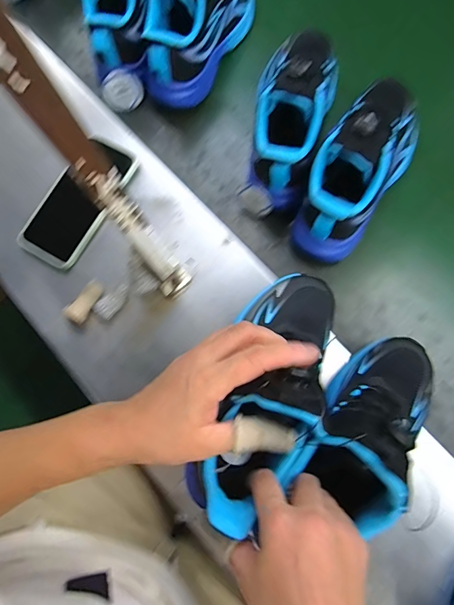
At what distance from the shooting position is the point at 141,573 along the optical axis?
1.113 ft

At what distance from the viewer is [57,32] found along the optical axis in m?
0.577

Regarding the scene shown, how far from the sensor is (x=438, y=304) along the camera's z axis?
44.1cm

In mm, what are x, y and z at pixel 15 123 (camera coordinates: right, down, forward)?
(-276, -234, 508)

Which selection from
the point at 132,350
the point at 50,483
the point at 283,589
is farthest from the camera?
the point at 132,350

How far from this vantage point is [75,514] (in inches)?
15.82

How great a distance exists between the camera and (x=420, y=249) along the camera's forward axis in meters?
0.463

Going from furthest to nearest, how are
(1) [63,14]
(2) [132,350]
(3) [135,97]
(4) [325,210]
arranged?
(1) [63,14] > (3) [135,97] > (2) [132,350] > (4) [325,210]

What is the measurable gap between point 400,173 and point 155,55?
0.312 m

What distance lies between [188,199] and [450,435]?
0.392 metres

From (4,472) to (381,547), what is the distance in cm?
34.2

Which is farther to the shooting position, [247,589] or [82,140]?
[247,589]

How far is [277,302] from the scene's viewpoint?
1.217 ft

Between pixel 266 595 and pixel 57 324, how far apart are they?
0.340 m

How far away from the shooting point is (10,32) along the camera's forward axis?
0.145 meters

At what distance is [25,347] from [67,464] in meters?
1.242

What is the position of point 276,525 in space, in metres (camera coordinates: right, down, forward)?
(0.032, 0.143, 0.249)

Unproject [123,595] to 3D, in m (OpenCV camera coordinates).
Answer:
(-0.082, 0.234, 0.311)

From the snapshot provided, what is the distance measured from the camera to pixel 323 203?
377mm

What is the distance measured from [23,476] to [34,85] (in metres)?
0.234

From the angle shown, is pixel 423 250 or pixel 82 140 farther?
pixel 423 250

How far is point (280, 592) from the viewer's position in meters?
0.230
